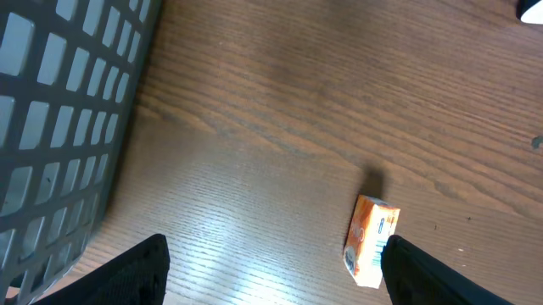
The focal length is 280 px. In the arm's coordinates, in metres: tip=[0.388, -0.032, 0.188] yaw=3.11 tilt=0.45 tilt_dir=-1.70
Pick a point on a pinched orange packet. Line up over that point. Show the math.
Pinched orange packet: at (376, 215)
Spot straight below the gripper: (263, 183)
Gap right in the picture ≈ 0.100 m
Gap up in the picture ≈ -0.022 m
Picture right, in the arm's axes = (cos(yaw), sin(yaw)) = (cos(3.11), sin(3.11)) = (-1.000, 0.032)
Picture up, in the arm's axes = (-sin(yaw), cos(yaw)) = (-0.032, -1.000)
Move = gap right × picture right + gap up × picture up = 0.100 × (-1.000, 0.032) + (-0.022) × (-0.032, -1.000) = (-0.099, 0.025) m
Goal = tip + move = (0.388, -0.032) + (-0.099, 0.025) = (0.289, -0.007) m
Distance to move = √((-0.099)² + 0.025²) = 0.102 m
Lined up before the move (within 0.02 m)? 0.102 ≥ 0.02, so no
